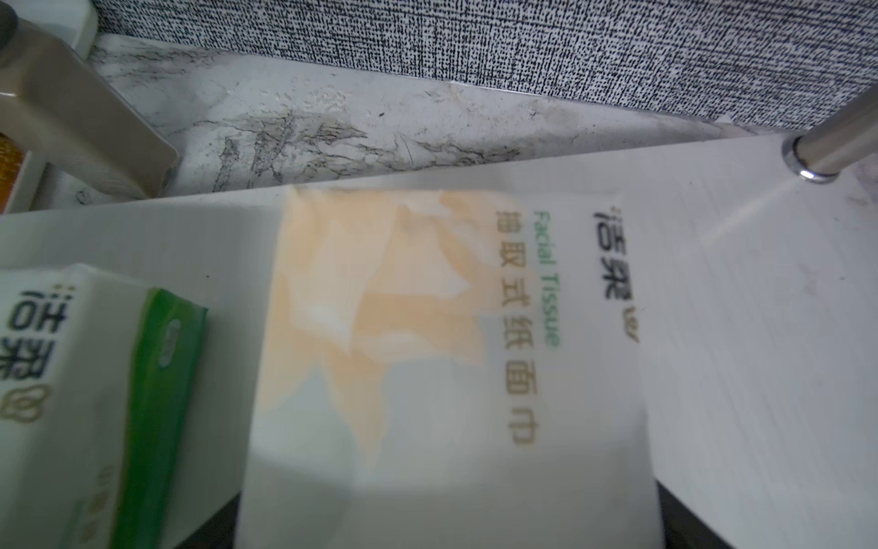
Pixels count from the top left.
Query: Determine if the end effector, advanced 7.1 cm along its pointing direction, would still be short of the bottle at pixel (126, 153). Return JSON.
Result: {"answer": true}
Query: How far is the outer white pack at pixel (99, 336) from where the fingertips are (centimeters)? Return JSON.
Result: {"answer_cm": 10.5}
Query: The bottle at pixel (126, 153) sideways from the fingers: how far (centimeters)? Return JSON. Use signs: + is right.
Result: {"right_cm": -20.0}
